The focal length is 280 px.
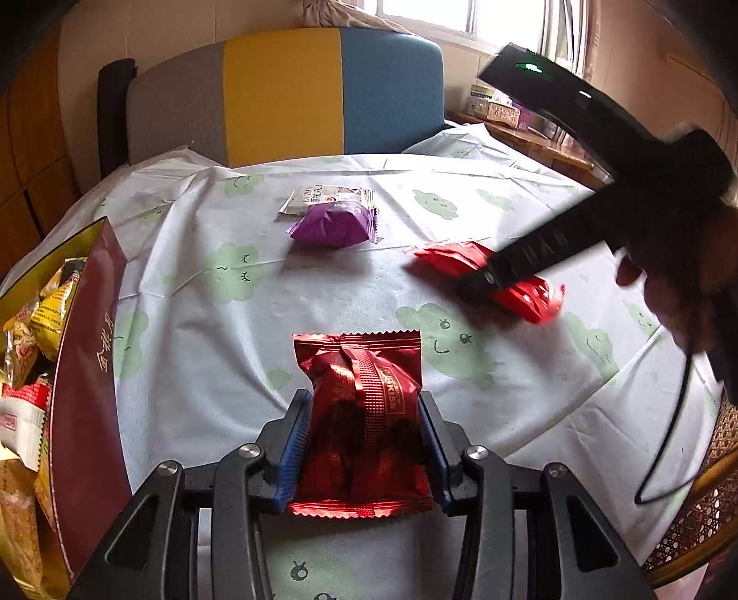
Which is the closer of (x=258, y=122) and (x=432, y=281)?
(x=432, y=281)

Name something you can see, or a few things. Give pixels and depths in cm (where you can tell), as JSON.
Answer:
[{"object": "wicker seat", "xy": [706, 508]}, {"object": "dark red foil snack packet", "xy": [357, 360], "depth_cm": 10.3}, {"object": "purple packet", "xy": [331, 226], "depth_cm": 18.7}, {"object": "white packet", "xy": [322, 196], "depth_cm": 24.3}]

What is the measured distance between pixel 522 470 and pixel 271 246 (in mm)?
206

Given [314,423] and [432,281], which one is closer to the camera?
[314,423]

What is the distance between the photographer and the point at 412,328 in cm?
15.9

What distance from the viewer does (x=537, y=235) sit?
0.09 metres

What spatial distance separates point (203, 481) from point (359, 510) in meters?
0.05

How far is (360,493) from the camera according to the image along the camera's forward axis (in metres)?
0.09

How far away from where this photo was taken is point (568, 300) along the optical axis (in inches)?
7.51

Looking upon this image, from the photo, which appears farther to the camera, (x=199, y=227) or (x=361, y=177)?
(x=361, y=177)

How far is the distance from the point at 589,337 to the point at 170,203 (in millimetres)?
438

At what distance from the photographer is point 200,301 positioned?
161 mm

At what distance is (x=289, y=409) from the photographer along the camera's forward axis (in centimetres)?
9.3

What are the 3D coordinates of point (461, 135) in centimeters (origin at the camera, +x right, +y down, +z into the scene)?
(31.3, -59.2, 72.2)

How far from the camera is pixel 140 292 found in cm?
16.4

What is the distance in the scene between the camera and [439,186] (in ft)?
1.04

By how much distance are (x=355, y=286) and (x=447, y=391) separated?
0.09 metres

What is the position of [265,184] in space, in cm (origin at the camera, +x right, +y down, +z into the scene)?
(-10.8, -15.3, 27.6)
